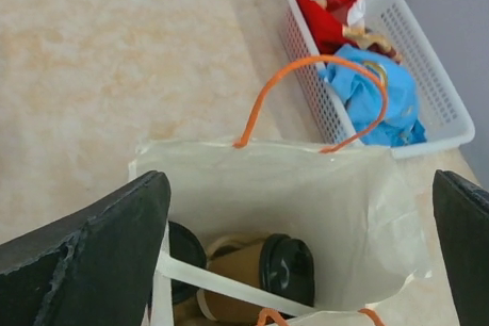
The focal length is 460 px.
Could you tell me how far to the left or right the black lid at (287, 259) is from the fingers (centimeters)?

1.2 cm to the left

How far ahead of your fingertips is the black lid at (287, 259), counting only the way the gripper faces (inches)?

approximately 4.0 in

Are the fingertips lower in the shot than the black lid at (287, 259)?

no

